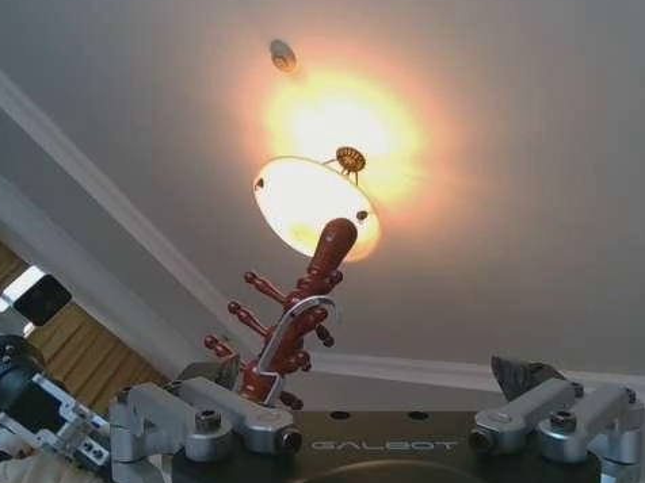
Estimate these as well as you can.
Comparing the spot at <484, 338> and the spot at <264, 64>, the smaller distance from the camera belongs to the spot at <264, 64>.
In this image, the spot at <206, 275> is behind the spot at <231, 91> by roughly 1.6 meters.
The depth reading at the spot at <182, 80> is 2.5 meters.
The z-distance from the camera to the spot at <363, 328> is 3.6 meters.
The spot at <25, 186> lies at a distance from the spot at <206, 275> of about 1.5 meters.
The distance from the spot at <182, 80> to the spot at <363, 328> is 1.9 meters.
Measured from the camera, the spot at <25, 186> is 4.0 meters away.
